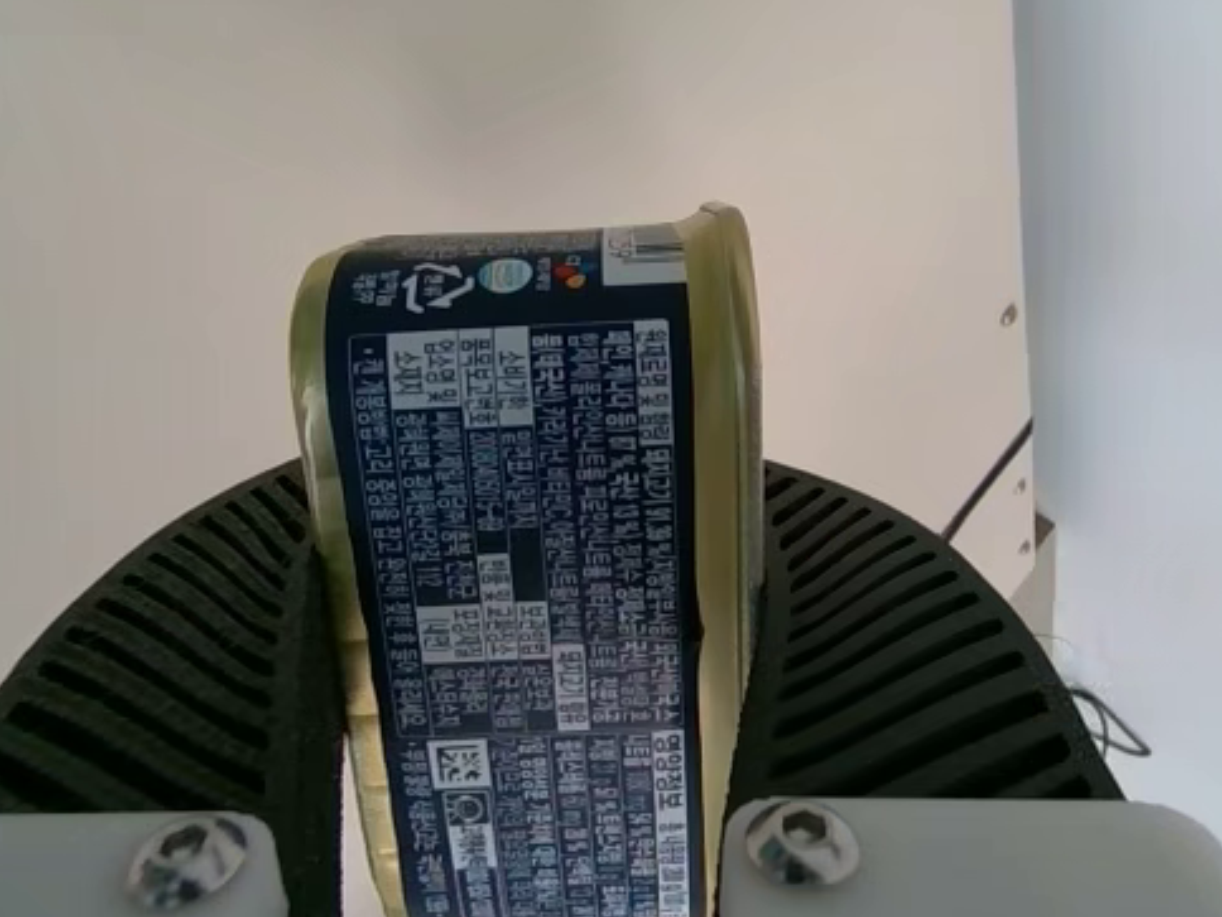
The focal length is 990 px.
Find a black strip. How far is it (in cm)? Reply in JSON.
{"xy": [1023, 435], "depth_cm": 79.1}
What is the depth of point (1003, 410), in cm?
72.6
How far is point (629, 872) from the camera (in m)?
0.122
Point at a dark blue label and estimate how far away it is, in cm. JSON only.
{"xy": [513, 367], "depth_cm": 10.4}
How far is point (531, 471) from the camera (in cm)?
10.6
